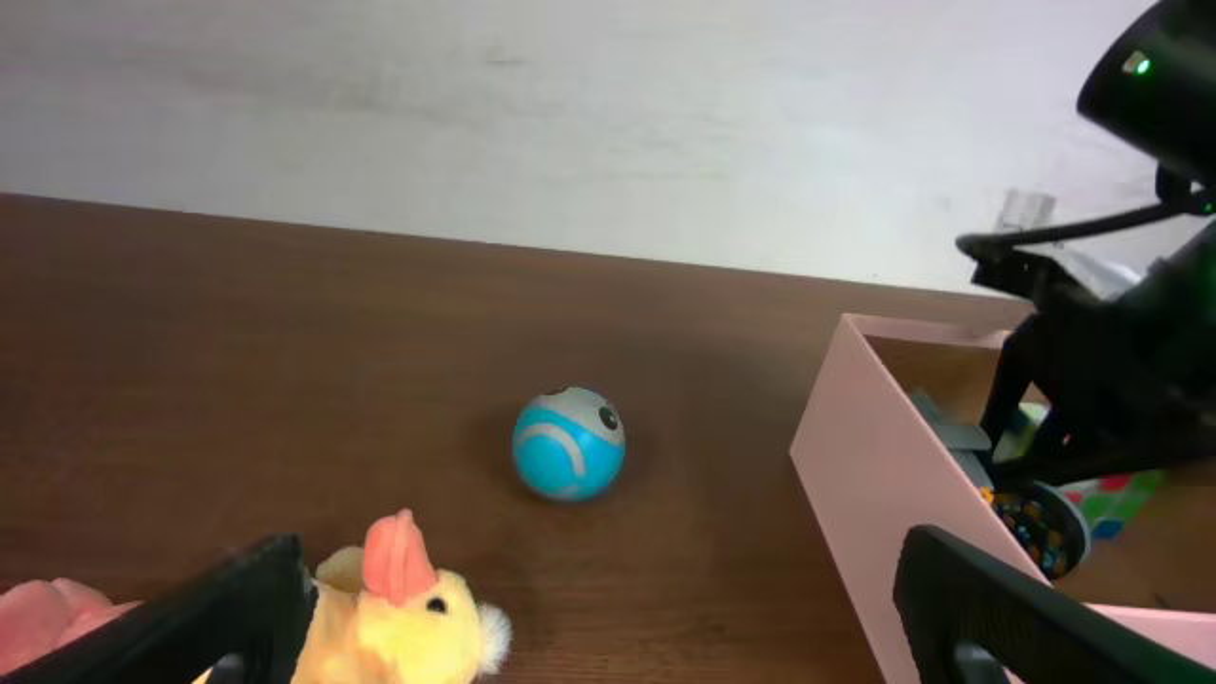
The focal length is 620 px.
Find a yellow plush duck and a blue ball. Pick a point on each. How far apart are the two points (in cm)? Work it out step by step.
Yellow plush duck: at (403, 629), depth ~ 20.7 cm
Blue ball: at (567, 445), depth ~ 29.7 cm
Gap across the image ~ 6.8 cm
Depth gap = 29.7 - 20.7 = 9.0 cm
Straight-line distance = sqrt(gap across the image**2 + depth gap**2) = sqrt(6.8**2 + 9.0**2) = 11.3 cm
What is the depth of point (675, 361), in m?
0.469
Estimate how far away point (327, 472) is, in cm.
32.7
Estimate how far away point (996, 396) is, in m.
0.311
